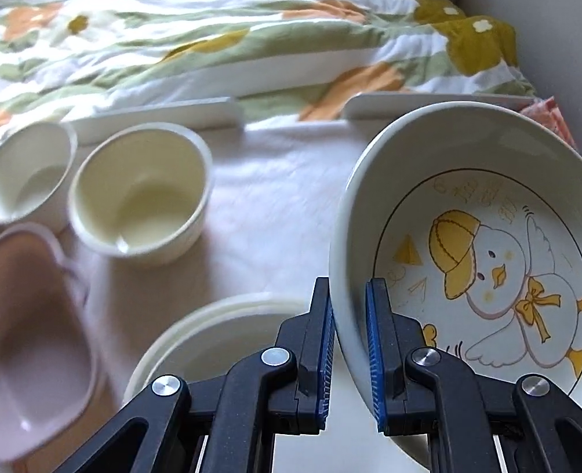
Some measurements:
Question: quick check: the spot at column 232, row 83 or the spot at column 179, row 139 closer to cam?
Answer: The spot at column 179, row 139

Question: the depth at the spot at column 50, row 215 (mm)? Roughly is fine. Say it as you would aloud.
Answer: Two hundred forty-four millimetres

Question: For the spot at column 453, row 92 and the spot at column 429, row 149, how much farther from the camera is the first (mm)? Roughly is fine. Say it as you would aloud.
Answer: Five hundred twenty-seven millimetres

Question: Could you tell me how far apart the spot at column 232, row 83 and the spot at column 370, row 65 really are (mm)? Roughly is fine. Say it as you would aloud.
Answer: Two hundred ninety-seven millimetres

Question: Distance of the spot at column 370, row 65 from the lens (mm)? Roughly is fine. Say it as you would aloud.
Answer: Six hundred seventy-eight millimetres

